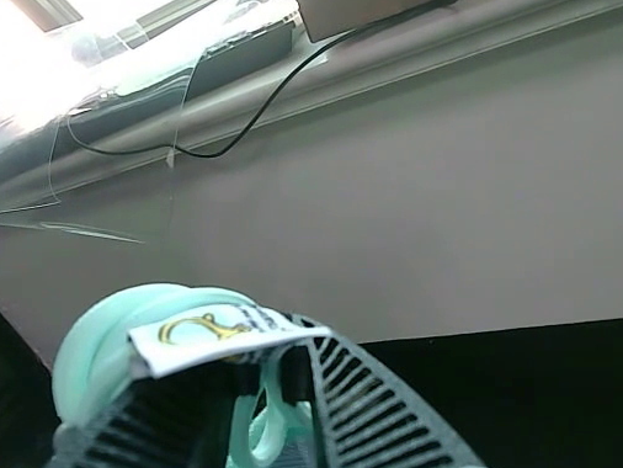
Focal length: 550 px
What's the length of the vector from the point at (584, 426) to the grey sill at (494, 25)? Use m. 0.267
Distance from camera: which is greater, the grey sill at (494, 25) or the point at (297, 145)? point at (297, 145)
Tell me if the point at (596, 14) is farther away than the point at (479, 122). True or false? false
Give me the depth of the point at (584, 426). Use m. 0.374
the depth at the point at (575, 261)? Use m. 0.380
Is the point at (451, 242) nearer the camera than the point at (419, 107), or is it the reverse? point at (419, 107)
What is the true 3D distance from the point at (596, 14) to the point at (575, 261)? Use m. 0.168
